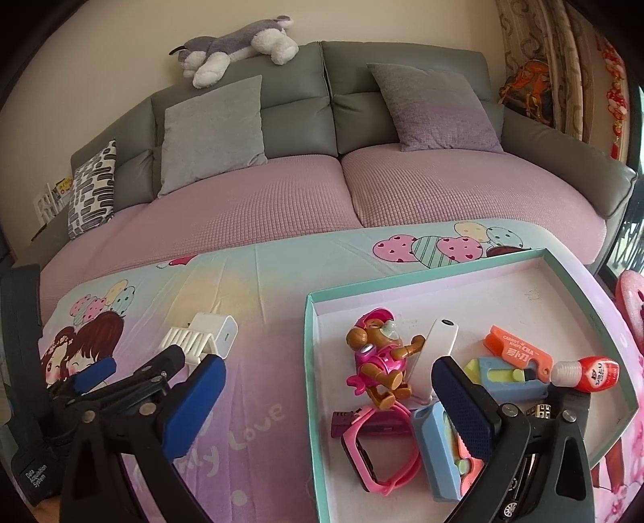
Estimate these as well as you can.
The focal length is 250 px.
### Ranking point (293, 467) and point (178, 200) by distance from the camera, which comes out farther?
point (178, 200)

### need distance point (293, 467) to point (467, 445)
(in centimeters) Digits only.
12.9

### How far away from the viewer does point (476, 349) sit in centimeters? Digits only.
17.9

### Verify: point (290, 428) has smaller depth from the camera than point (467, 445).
no

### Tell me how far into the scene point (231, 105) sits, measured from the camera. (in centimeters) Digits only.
62.1

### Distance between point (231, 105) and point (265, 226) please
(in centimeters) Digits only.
57.9

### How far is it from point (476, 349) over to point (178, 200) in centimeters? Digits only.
74.5

